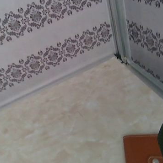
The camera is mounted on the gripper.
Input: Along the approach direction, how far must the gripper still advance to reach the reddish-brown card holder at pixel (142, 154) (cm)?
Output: Roughly 14.6 cm.
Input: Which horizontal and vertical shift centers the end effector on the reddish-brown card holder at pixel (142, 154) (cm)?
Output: 12.8 cm right and 20.8 cm down, then it's aligned.
